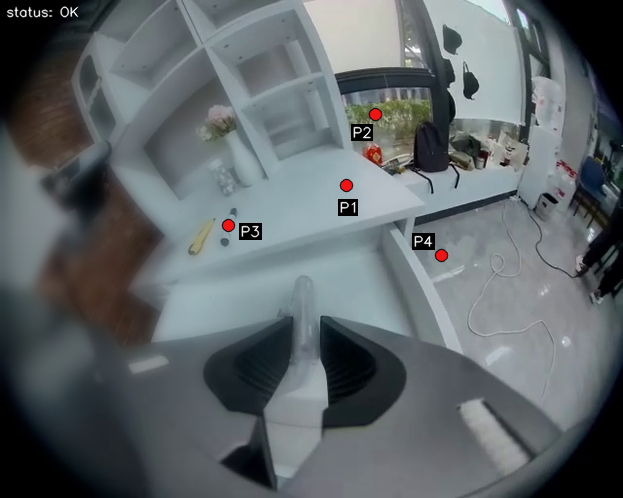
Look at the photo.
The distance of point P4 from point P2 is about 128.7 cm.
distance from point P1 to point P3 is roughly 24.5 cm
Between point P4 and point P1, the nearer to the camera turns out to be point P1.
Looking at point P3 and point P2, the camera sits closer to point P3.
